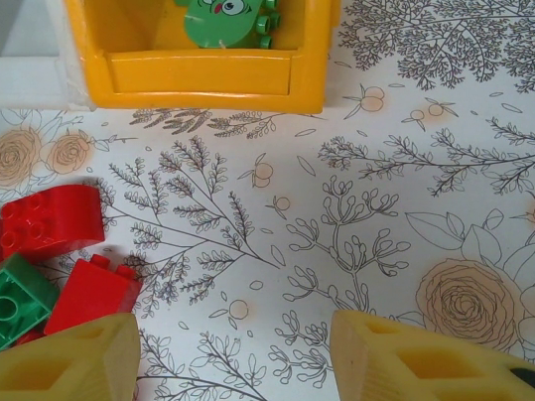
[request] If one person said the red lego at column 56, row 221 is left of the green lego at column 232, row 3 and another said the green lego at column 232, row 3 is left of the red lego at column 56, row 221, which claim would be right, the first claim or the second claim?
[reply] the first claim
[request] Suppose a caption reads 'the green lego at column 232, row 3 appears on the right side of the red lego at column 56, row 221'. Is the caption in error?
[reply] no
[request] Between the orange-yellow bin at column 142, row 63 and the image centre, which has the smaller pixel x-coordinate, the centre or the object?
[reply] the object
